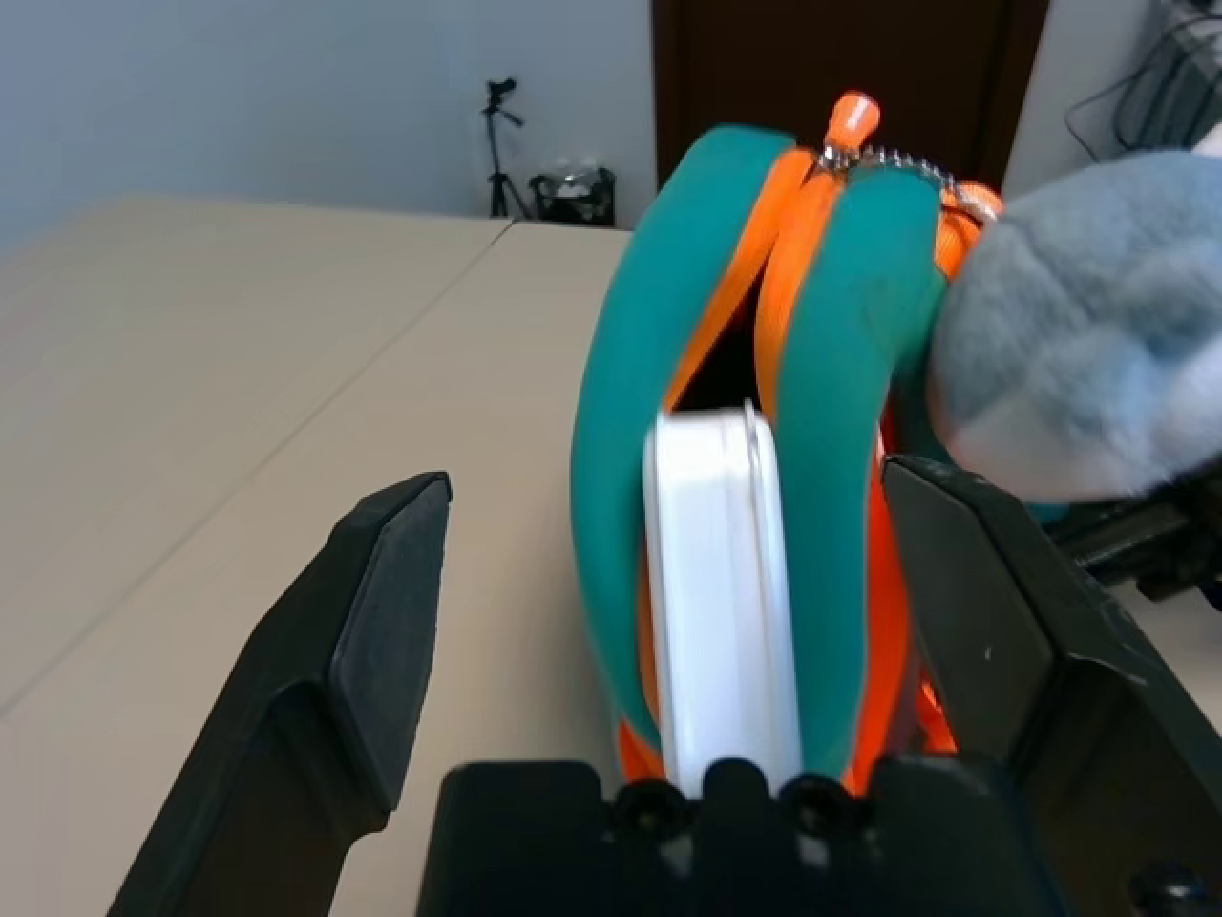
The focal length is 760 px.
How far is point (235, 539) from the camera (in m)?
0.44
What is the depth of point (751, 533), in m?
0.15
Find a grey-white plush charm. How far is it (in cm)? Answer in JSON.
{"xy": [1075, 358], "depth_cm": 12.9}
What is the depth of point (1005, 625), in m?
0.09
